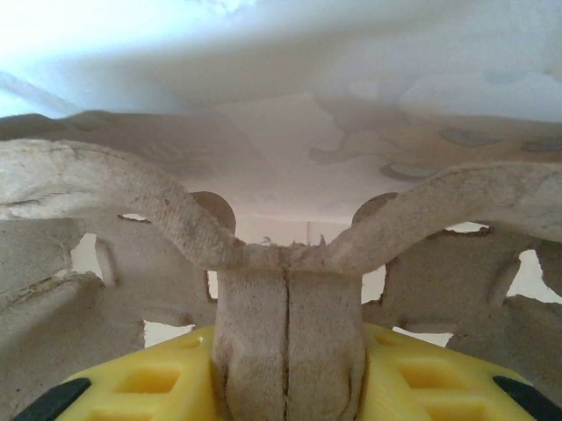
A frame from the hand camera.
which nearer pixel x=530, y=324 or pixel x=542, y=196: pixel x=542, y=196
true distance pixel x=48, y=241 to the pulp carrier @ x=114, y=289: 1.0 inches
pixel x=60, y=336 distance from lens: 4.1 inches
